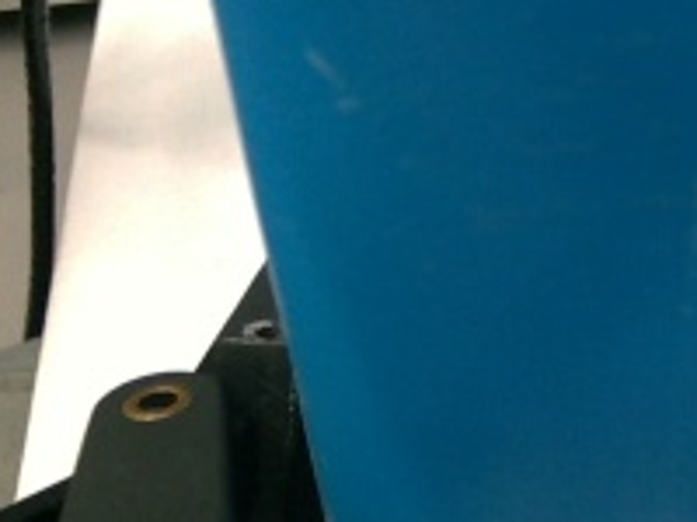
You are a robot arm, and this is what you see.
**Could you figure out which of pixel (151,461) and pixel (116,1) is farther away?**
pixel (116,1)

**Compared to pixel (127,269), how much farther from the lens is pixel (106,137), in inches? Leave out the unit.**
2.8

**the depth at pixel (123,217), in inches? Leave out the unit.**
12.4

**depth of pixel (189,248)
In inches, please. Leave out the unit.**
11.7

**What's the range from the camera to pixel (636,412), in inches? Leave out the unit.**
2.0

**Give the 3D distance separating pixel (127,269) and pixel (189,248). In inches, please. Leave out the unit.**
0.9

